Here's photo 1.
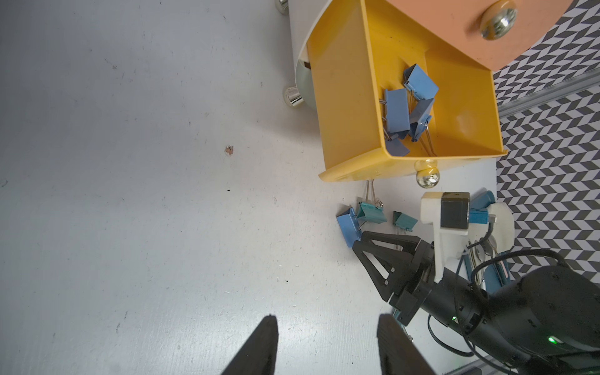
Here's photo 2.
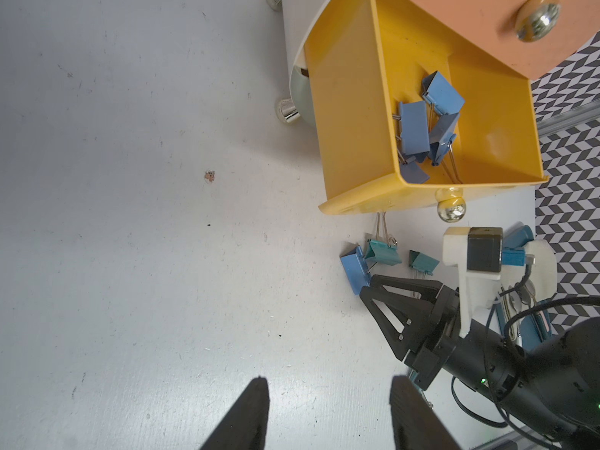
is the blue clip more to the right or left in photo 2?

right

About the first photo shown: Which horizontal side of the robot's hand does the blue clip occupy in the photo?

right

